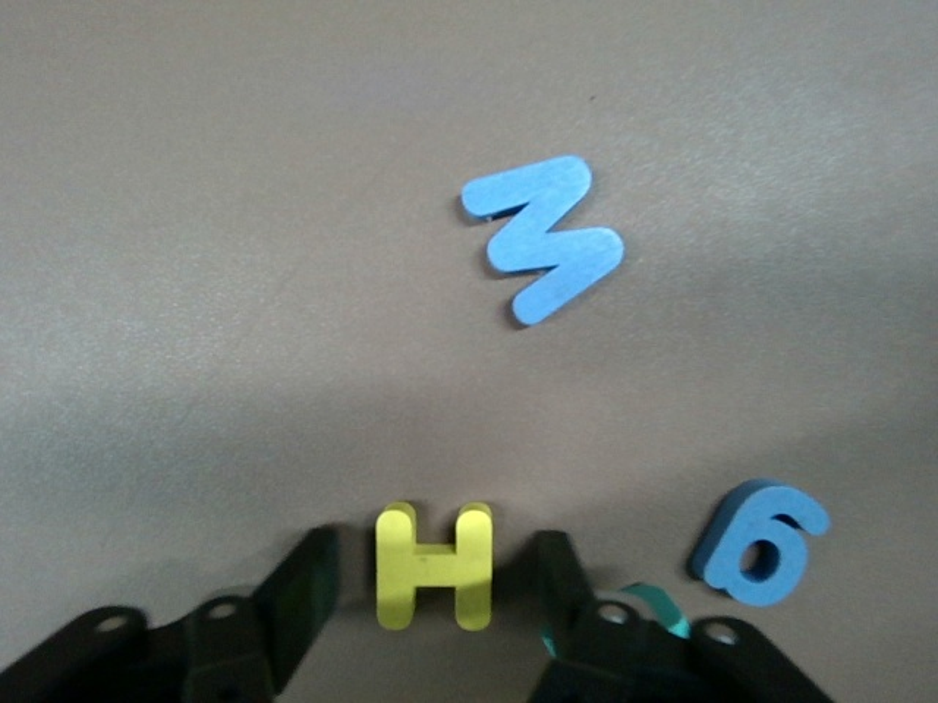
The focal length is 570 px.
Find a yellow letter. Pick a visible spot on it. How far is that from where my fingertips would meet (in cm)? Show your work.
Where the fingertips would meet: at (438, 572), depth ≈ 16.4 cm
Yellow letter: at (408, 564), depth ≈ 14.4 cm
Ahead = object depth − fingertip depth = 14.4 − 16.4 = -2.0 cm
Right of the fingertips ≈ -0.6 cm
Down from the fingertips ≈ -1.0 cm
Total distance = √(ahead² + right² + down²) = √((-2.0)² + (-0.6)² + (-1.0)²) = 2.3 cm
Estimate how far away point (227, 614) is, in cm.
11.1
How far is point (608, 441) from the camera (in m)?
0.150
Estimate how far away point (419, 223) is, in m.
0.147
